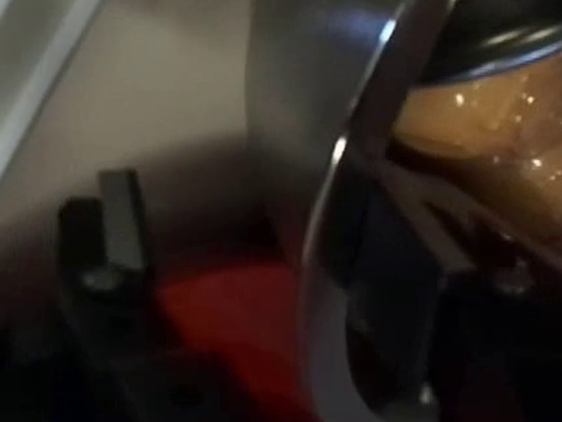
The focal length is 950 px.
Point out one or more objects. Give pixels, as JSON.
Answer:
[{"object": "silver bowl", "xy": [336, 0]}]

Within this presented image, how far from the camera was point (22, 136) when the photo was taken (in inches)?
6.18

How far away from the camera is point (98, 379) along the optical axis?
0.357 feet

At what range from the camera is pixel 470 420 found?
0.13m

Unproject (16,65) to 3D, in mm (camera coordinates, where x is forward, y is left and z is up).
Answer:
(152, 43, 24)

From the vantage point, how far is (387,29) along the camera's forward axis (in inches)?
5.97

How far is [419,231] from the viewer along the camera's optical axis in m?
0.15

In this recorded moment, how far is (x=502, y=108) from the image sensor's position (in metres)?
0.20

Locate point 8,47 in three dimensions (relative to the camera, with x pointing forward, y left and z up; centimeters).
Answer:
(15.0, 4.4, 2.7)

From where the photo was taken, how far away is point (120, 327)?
0.385 feet

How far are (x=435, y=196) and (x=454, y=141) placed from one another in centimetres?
1.3

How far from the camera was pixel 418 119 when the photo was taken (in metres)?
0.20
